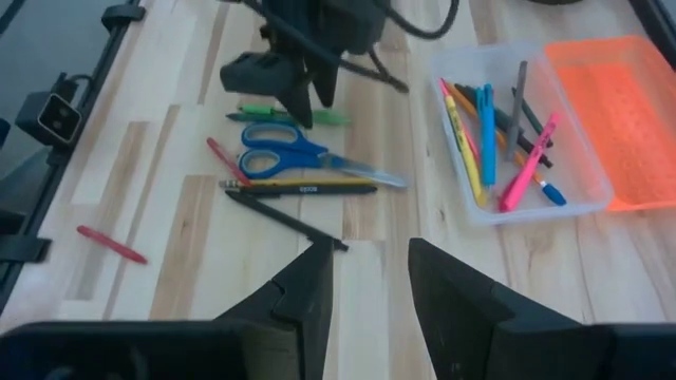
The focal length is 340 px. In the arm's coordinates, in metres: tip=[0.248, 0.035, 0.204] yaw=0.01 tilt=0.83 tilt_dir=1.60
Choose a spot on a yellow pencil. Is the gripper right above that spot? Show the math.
Yellow pencil: at (461, 138)
Spot straight below the gripper: (356, 325)
Gap right in the image: about 0.118 m
Gap up in the image: about 0.188 m
Image right, in the arm's axes = (cos(yaw), sin(yaw)) = (cos(0.01), sin(0.01)) = (1.000, 0.010)
Image up, in the arm's axes = (-sin(yaw), cos(yaw)) = (-0.010, 1.000)
Move = gap right * image right + gap up * image up = 0.118 * (1.000, 0.010) + 0.188 * (-0.010, 1.000) = (0.116, 0.189) m
Goal = tip + move = (0.248, 0.035) + (0.116, 0.189) = (0.364, 0.224) m
Length of the move = sqrt(0.116^2 + 0.189^2) = 0.222 m
Lined up (within 0.02 m)? 0.222 >= 0.02, so no
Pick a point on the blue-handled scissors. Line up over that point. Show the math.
Blue-handled scissors: at (297, 153)
Spot straight below the gripper: (356, 325)
Gap right in the image: about -0.061 m
Gap up in the image: about 0.180 m
Image right, in the arm's axes = (cos(yaw), sin(yaw)) = (cos(0.01), sin(0.01)) = (1.000, 0.010)
Image up, in the arm's axes = (-sin(yaw), cos(yaw)) = (-0.010, 1.000)
Move = gap right * image right + gap up * image up = -0.061 * (1.000, 0.010) + 0.180 * (-0.010, 1.000) = (-0.063, 0.179) m
Goal = tip + move = (0.248, 0.035) + (-0.063, 0.179) = (0.185, 0.214) m
Length of the move = sqrt((-0.063)^2 + 0.179^2) = 0.190 m
Lined up already (within 0.02 m)? 0.190 >= 0.02, so no
